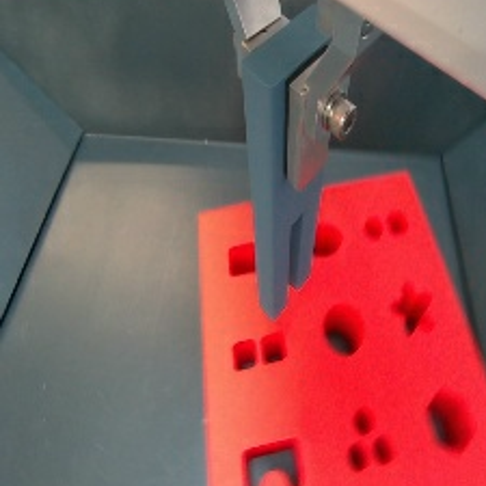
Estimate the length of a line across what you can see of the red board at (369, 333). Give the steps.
True size ≈ 23.3 cm
Edge pixels: (203, 340), (470, 330)
Size in pixels = √((470 - 203)² + (340 - 330)²) = 267 px
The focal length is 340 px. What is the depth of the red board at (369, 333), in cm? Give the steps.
Depth = focal length × true size / size in pixels = 340 × 23.3 / 267 = 29.7 cm
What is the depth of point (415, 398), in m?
0.270
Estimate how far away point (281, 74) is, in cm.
12.0
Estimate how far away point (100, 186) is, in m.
0.432
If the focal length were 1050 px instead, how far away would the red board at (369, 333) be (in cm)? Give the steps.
Depth = focal length × true size / size in pixels = 1050 × 23.3 / 267 = 91.6 cm
